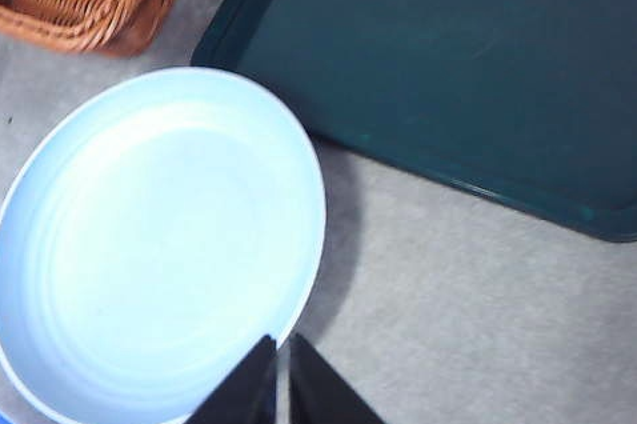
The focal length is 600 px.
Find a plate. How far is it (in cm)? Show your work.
Pixel: (156, 251)
Endpoints: (1, 365), (303, 130)
Span in the image = √((303 - 1)² + (365 - 130)²) = 383 px
Real span ≈ 19.5 cm
Distance from the camera = focal length · real span / span in the image = 600 · 19.5 / 383 = 30.5 cm
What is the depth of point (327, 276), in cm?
29.6
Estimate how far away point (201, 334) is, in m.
0.31
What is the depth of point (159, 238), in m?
0.34
